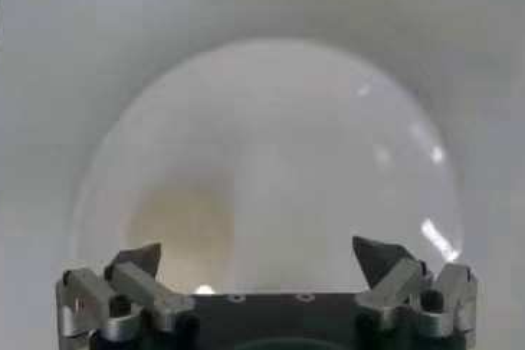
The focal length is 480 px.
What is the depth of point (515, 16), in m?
0.428
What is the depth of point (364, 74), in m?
0.377
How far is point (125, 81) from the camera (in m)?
0.362
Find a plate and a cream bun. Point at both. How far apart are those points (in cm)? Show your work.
Plate: at (351, 126), depth ≈ 39.0 cm
Cream bun: at (181, 228), depth ≈ 37.1 cm
Offset in the image plane ≈ 15.9 cm
Depth offset = 39.0 - 37.1 = 1.9 cm
Distance = √(offset in the image plane² + depth offset²) = √(15.9² + 1.9²) = 16.0 cm
